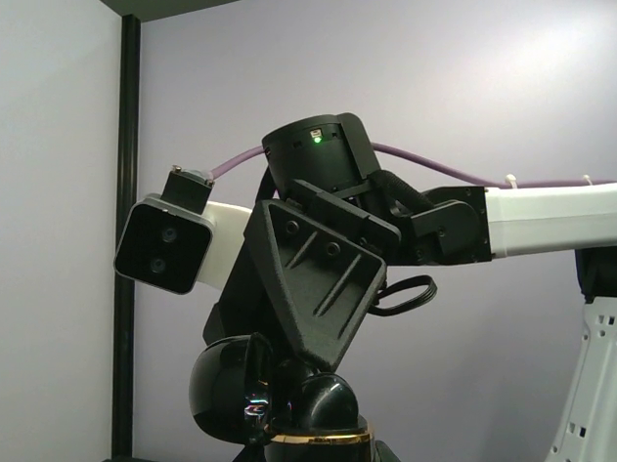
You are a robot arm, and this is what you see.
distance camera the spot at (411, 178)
73.9cm
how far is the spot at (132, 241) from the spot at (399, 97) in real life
64.9cm
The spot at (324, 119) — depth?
27.8cm
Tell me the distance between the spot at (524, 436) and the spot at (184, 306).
66.1cm
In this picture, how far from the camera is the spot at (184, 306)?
88.1cm
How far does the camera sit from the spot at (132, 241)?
21.0cm
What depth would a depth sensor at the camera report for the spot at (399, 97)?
75.7cm
